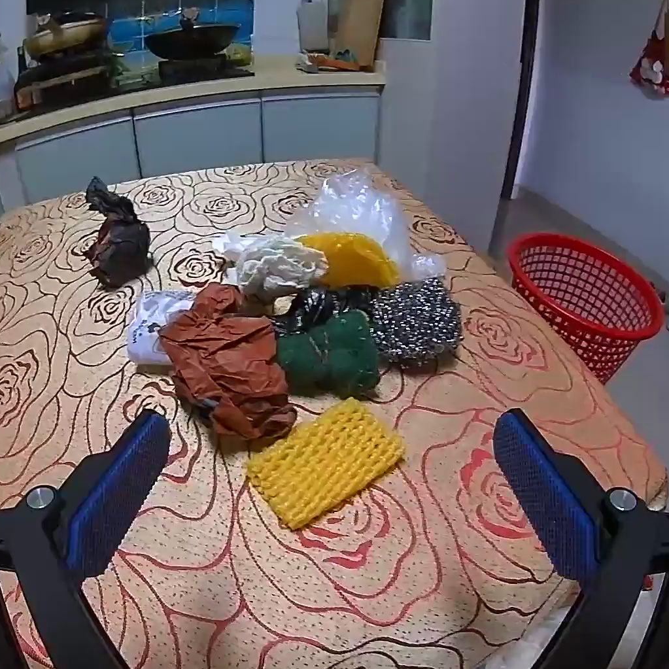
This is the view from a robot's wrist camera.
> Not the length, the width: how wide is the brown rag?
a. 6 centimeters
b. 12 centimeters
a
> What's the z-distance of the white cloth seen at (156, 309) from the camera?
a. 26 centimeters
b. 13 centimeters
a
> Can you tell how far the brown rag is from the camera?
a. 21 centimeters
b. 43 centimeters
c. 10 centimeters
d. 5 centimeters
a
